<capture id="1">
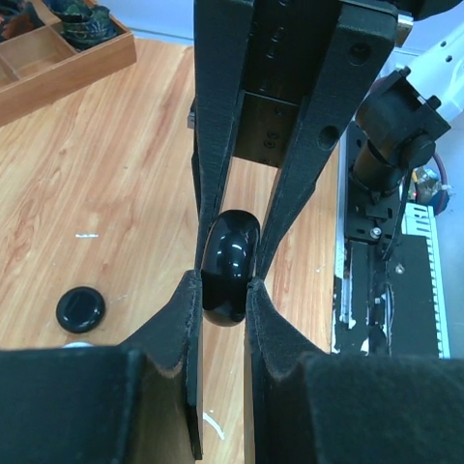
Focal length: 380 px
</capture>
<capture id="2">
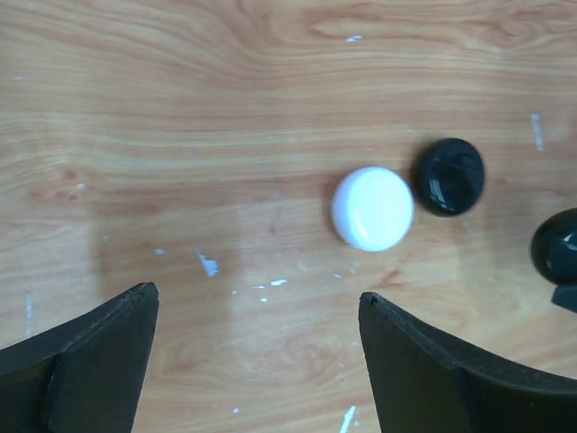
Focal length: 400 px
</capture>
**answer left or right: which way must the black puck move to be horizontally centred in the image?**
Left

